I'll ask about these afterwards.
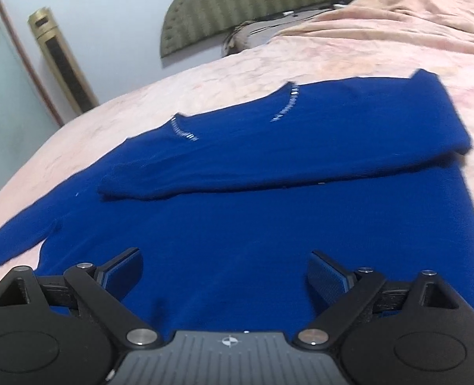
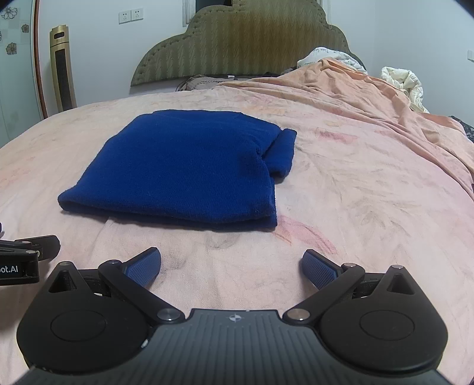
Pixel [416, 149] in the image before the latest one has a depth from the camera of twenty centimetres.
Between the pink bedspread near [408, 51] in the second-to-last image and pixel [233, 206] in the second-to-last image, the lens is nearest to pixel [233, 206] in the second-to-last image.
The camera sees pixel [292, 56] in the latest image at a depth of one hundred forty-one centimetres.
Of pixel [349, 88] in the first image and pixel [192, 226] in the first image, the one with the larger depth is pixel [349, 88] in the first image.
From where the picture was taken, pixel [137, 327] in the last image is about five centimetres away.
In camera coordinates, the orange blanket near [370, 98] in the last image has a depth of fifty-three centimetres.
